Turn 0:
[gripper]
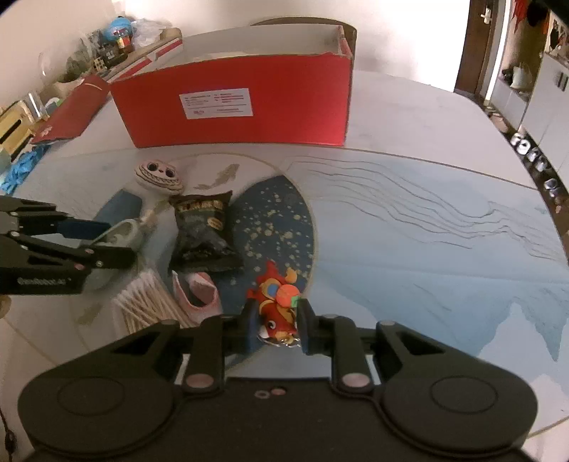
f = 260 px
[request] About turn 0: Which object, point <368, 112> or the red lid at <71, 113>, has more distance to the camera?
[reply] The red lid at <71, 113>.
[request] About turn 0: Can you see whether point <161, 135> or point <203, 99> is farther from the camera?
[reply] Point <161, 135>.
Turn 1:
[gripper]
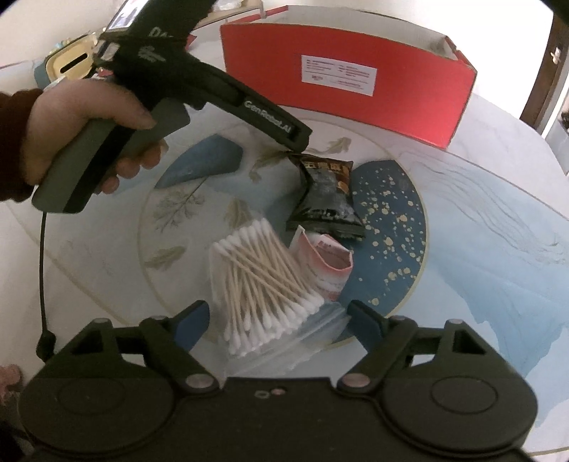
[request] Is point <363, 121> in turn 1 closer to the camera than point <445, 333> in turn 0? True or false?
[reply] False.
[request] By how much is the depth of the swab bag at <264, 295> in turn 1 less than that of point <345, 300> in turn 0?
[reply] 1.6 inches.
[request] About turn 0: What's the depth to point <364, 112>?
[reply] 12.6 inches.
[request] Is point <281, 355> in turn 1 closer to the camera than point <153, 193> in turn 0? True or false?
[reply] True.
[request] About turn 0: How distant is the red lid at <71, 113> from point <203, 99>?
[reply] 17.5 inches.
